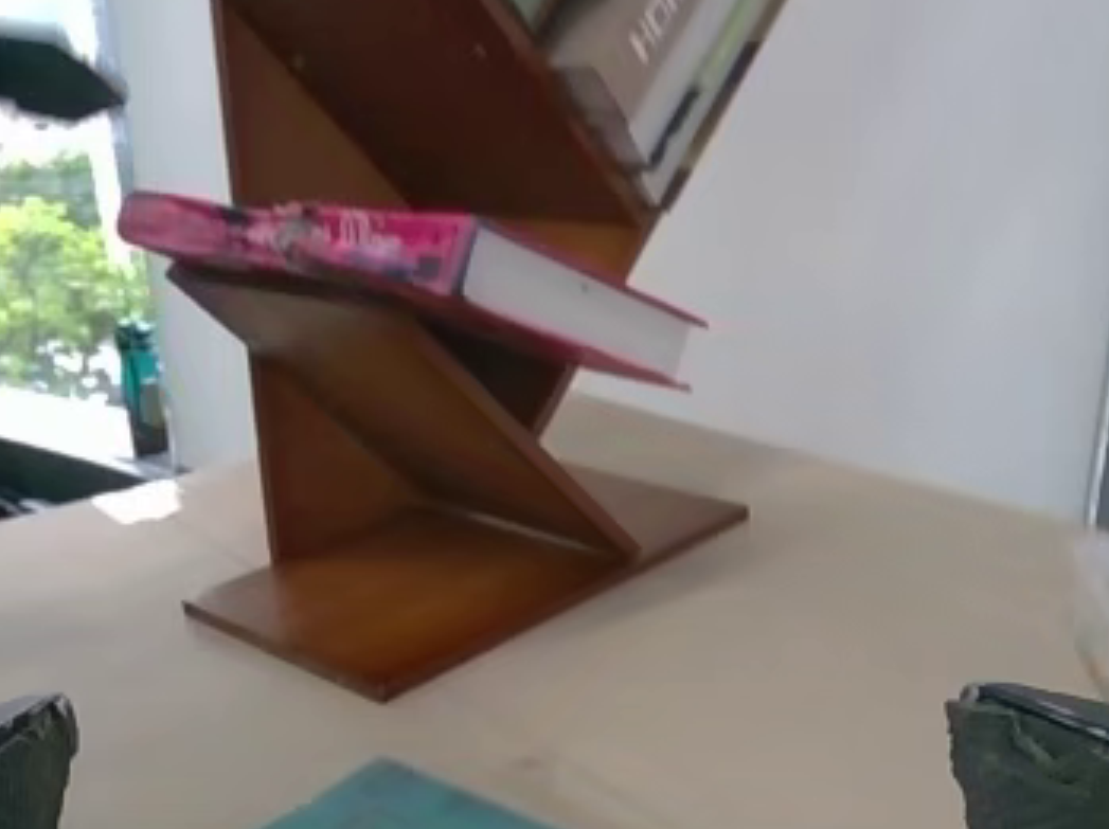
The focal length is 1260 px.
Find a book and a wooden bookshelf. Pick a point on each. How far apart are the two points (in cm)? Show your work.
Book: at (405, 258), depth ≈ 45.8 cm
Wooden bookshelf: at (446, 519), depth ≈ 71.2 cm
Difference in the image plane ≈ 8.4 cm
Depth difference = 71.2 - 45.8 = 25.4 cm
Total distance = √(difference in the image plane² + depth difference²) = √(8.4² + 25.4²) = 26.8 cm
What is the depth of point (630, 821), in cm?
44.3
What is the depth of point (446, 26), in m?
0.525
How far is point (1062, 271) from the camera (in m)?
0.802
